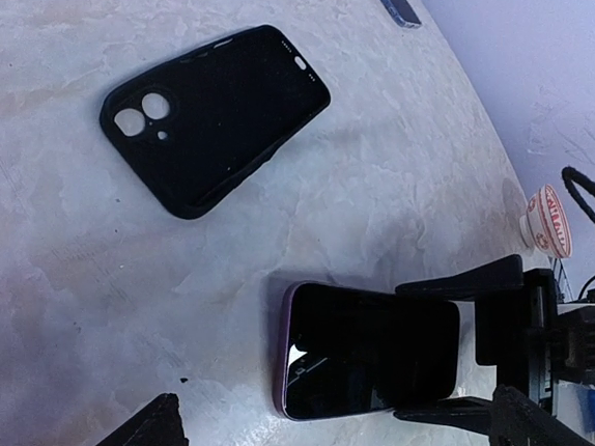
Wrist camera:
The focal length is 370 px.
the phone at column 364, row 352 ahead of fingertips along the tool axis ... 84 mm
gripper lateral delta to the phone at column 364, row 352 ... 17 mm to the right
